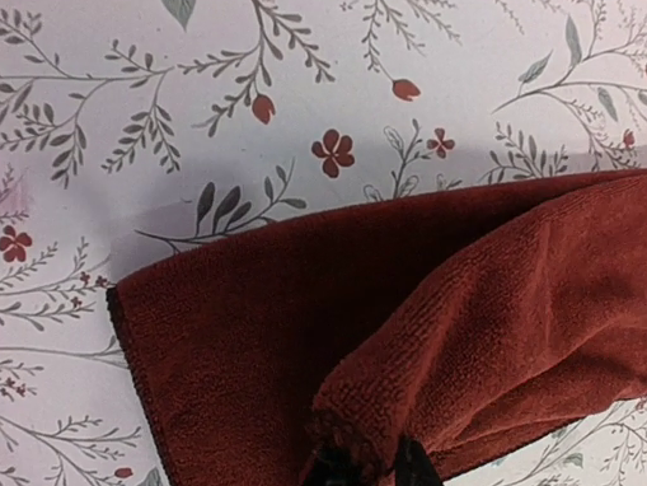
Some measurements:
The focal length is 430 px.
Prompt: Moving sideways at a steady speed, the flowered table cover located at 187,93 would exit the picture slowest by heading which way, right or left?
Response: Right

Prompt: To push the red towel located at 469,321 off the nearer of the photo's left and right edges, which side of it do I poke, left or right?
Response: Left

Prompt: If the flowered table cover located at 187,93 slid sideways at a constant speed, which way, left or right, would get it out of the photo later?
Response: Right

